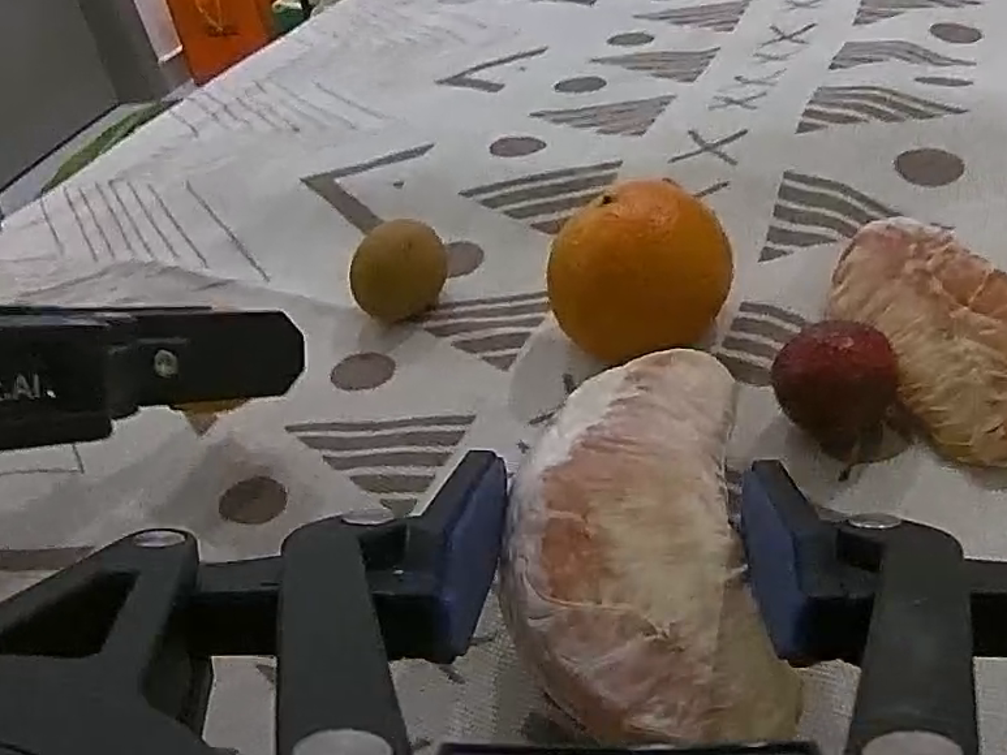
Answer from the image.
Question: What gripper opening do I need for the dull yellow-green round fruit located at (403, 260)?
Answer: 1.0 inches

